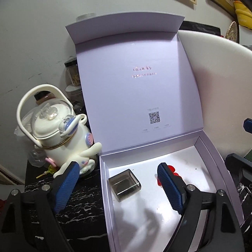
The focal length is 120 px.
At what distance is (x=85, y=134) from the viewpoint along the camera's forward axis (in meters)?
0.189

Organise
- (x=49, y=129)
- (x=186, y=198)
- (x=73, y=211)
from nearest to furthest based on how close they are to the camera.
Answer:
1. (x=186, y=198)
2. (x=49, y=129)
3. (x=73, y=211)

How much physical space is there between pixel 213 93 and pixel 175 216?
0.238 metres

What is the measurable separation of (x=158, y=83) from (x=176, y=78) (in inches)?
1.57

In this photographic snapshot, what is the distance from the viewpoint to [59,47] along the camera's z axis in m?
0.262

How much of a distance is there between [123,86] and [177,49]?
0.480ft

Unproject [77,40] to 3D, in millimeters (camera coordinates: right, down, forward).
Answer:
(-89, -166, 169)

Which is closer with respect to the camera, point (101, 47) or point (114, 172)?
point (101, 47)

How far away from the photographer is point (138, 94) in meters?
0.199

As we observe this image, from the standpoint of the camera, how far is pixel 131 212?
17.3 cm

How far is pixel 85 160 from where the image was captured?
17.6 cm

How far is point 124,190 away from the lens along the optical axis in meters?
0.179

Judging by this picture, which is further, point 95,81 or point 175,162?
point 175,162

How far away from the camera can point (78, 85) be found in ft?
1.059

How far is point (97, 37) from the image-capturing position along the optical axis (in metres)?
0.180

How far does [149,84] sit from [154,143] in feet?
0.347

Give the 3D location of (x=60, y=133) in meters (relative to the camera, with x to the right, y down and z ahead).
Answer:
(-0.089, 0.009, 0.144)

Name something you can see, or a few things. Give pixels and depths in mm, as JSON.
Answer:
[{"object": "smoky translucent plastic cap", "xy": [124, 185], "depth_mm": 183}, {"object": "open lilac cardboard box", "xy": [212, 155], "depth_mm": 191}]
